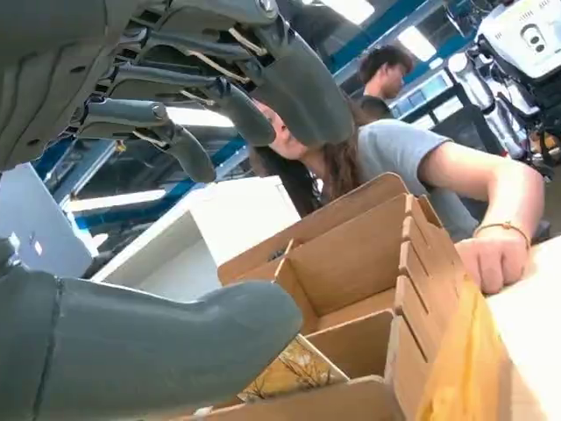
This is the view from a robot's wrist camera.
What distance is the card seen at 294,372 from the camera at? Approximately 13.3 centimeters.
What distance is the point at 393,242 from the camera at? Approximately 23.9 centimeters.
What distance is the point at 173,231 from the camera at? Approximately 50.0 centimeters.
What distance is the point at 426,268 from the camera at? Approximately 17.9 centimeters.
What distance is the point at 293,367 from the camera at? Approximately 13.2 centimeters.
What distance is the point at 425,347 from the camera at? Approximately 14.3 centimeters.
